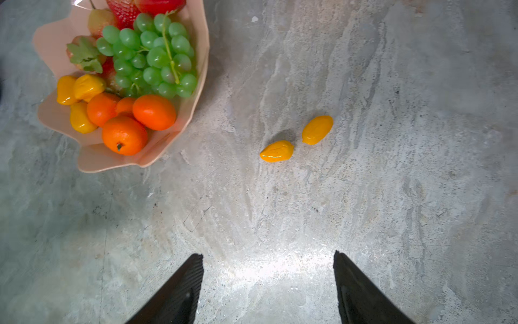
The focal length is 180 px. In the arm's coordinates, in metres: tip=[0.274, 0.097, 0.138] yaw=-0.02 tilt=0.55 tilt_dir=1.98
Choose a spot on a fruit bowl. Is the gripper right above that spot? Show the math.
Fruit bowl: pixel (54, 34)
Going straight down, the gripper lands at: (290, 206)
Gap right in the picture ~ -0.299 m
Gap up in the picture ~ 0.209 m
Picture right, in the arm's axes = (cos(yaw), sin(yaw)) = (cos(-0.02), sin(-0.02)) = (1.000, -0.020)
Picture up, in the arm's axes = (-sin(yaw), cos(yaw)) = (0.020, 1.000)
Move = gap right * picture right + gap up * picture up = -0.299 * (1.000, -0.020) + 0.209 * (0.020, 1.000) = (-0.295, 0.215) m
New position = tip + move = (0.274, 0.097) + (-0.295, 0.215) = (-0.021, 0.312) m
Distance to move = sqrt((-0.295)**2 + 0.215**2) = 0.365 m
Lined up (within 0.02 m)? 0.365 >= 0.02, so no
